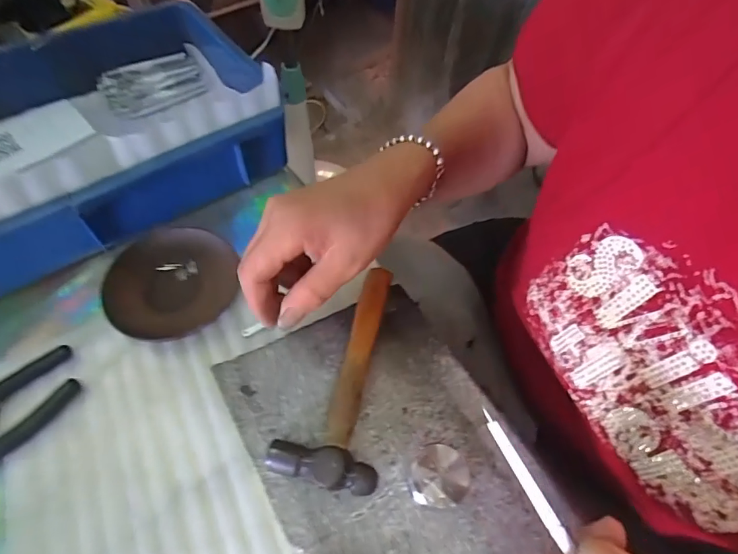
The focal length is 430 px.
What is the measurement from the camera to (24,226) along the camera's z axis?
0.32 m

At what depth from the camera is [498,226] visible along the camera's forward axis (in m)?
0.58

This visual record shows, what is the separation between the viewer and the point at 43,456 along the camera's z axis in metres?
0.30

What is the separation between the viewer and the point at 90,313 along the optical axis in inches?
14.16

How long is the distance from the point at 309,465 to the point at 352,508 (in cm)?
3.8

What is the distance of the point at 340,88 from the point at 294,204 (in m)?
1.29

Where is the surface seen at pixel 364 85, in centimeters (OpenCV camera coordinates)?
(-2.1, -65.1, 149.0)

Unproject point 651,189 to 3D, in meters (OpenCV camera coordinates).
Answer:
(0.138, -0.042, 0.221)

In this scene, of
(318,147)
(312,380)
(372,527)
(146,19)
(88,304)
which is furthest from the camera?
(318,147)

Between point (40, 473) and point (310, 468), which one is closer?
point (310, 468)

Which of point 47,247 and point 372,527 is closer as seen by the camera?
point 372,527

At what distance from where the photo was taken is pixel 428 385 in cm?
29.4

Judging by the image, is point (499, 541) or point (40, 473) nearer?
point (499, 541)

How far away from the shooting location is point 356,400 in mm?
269

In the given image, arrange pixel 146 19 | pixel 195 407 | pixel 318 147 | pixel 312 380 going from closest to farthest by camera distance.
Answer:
1. pixel 312 380
2. pixel 195 407
3. pixel 146 19
4. pixel 318 147

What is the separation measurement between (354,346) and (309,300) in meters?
0.05

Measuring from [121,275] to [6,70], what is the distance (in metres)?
0.30

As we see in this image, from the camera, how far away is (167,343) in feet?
1.12

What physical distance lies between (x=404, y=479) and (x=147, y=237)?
0.31 metres

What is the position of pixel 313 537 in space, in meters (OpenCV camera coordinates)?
(-0.032, 0.147, 0.239)

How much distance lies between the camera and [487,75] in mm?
386

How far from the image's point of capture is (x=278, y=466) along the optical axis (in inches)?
9.67

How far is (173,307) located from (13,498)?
171 millimetres
